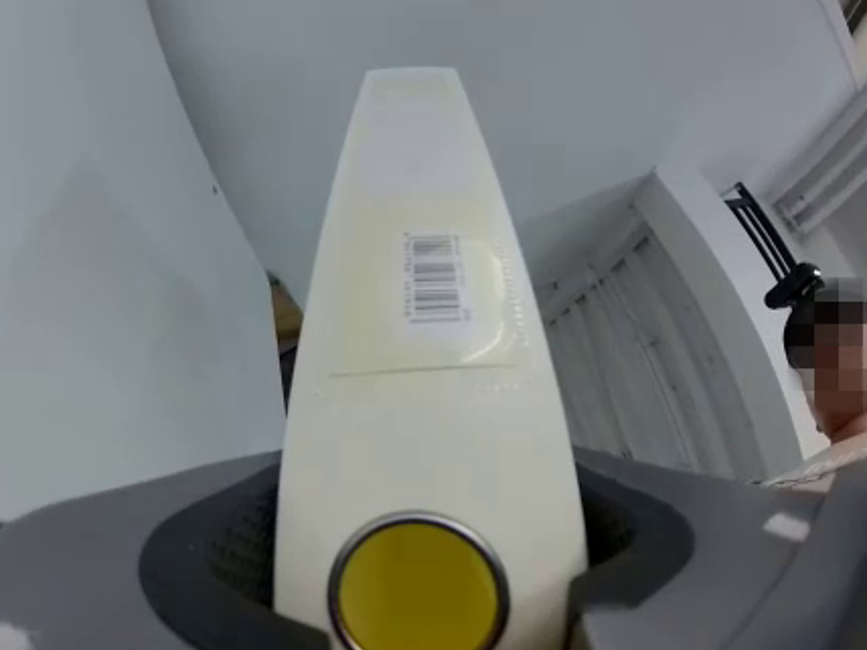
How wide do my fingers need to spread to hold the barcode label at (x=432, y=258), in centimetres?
2.0 centimetres
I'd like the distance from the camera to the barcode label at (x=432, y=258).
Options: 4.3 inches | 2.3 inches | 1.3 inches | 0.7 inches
4.3 inches
